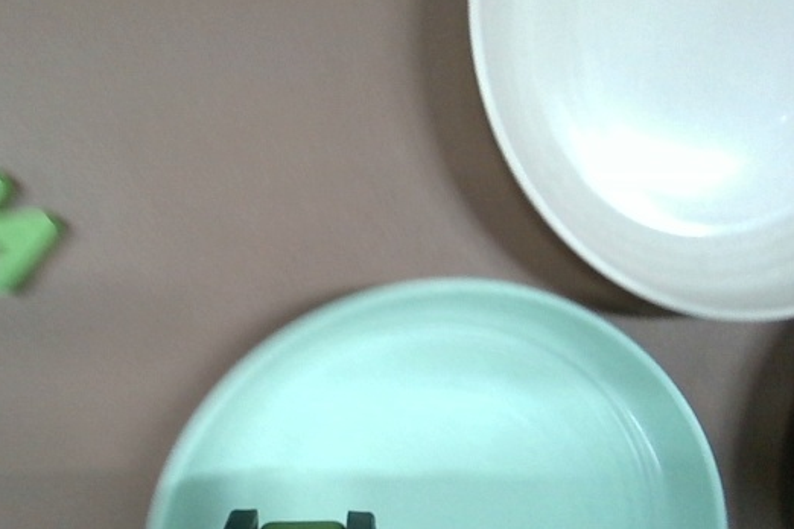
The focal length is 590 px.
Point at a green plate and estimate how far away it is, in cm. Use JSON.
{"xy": [531, 464], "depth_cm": 22.6}
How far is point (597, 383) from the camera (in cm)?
21.3
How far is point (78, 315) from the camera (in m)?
0.21
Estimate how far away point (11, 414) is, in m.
0.21
